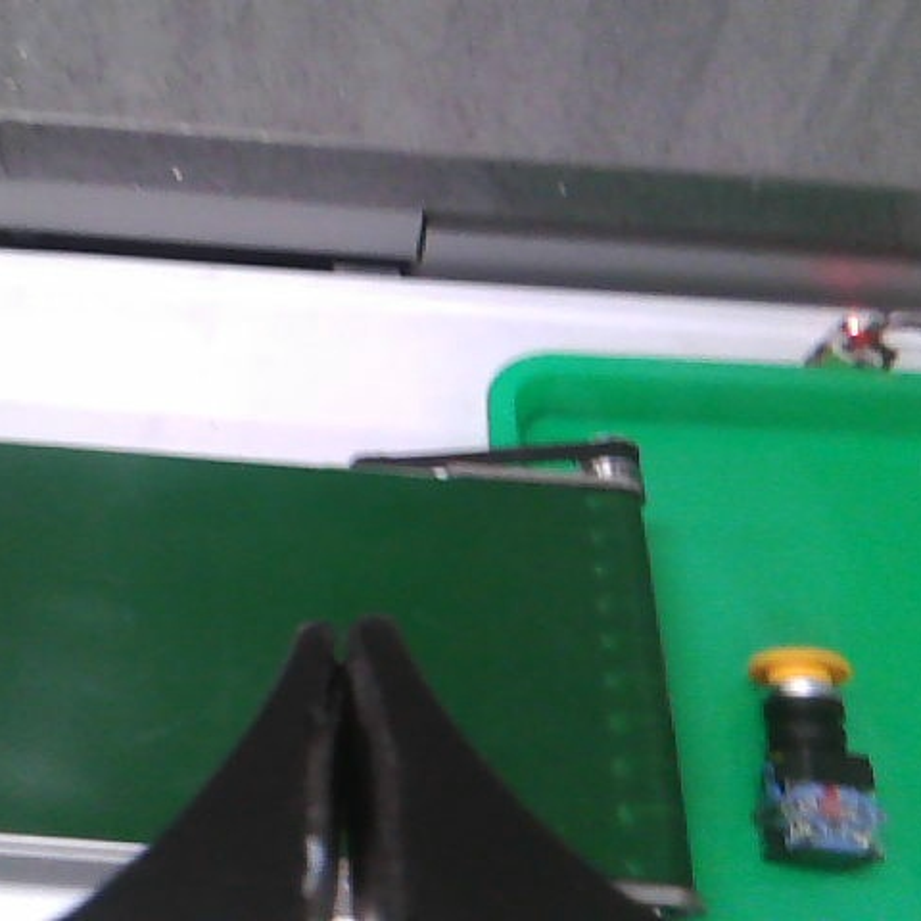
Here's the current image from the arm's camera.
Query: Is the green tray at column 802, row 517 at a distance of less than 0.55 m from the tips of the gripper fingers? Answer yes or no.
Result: Yes
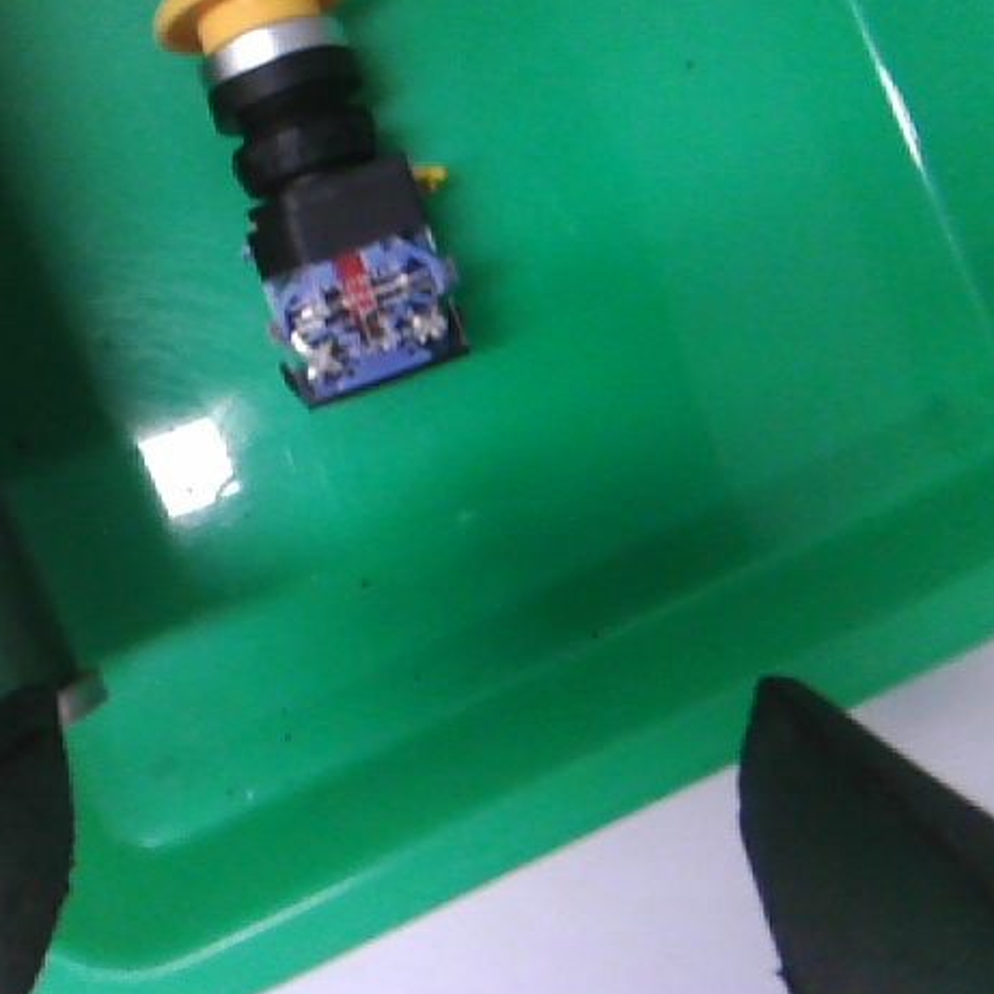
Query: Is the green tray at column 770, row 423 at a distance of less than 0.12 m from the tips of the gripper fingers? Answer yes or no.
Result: No
